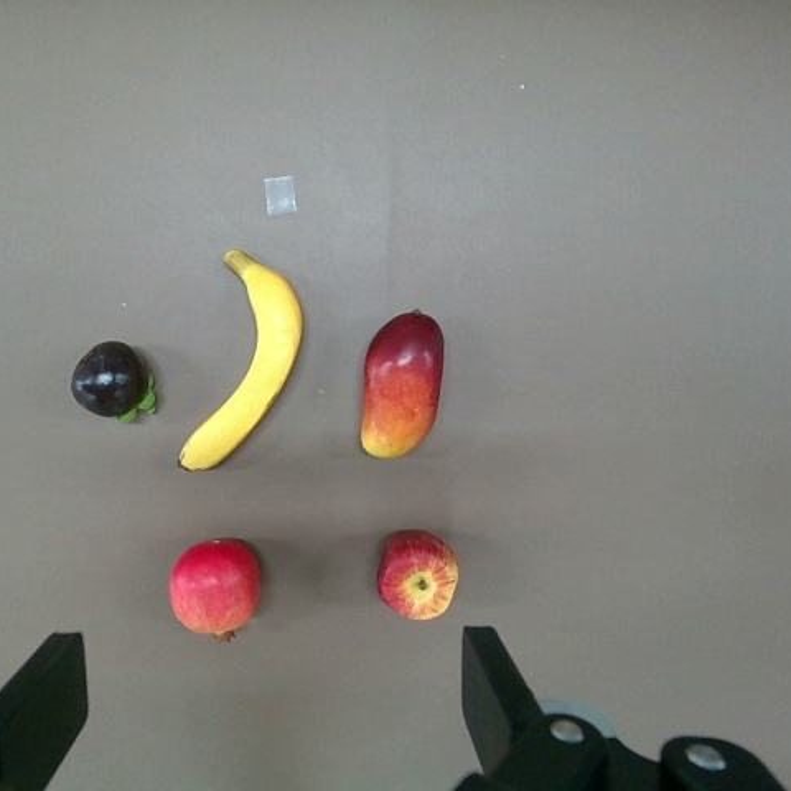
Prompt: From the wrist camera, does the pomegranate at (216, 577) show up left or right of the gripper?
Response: left

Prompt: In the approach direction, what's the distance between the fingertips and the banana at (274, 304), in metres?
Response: 0.362 m

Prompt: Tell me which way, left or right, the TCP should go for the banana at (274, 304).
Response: left

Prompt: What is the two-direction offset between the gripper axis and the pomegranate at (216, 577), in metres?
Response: 0.073 m to the left / 0.111 m down

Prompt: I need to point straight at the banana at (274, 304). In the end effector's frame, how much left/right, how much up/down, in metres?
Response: 0.026 m to the left / 0.110 m up

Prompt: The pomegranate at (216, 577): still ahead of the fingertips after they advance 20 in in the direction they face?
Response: nope

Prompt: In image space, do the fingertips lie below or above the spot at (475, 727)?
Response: above

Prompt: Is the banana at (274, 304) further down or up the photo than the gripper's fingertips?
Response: up

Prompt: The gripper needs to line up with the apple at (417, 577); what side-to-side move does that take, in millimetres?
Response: 90 mm to the right

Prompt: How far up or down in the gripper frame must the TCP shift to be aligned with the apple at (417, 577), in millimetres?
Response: 110 mm down

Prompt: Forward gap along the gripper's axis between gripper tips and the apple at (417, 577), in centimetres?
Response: 34.5 cm

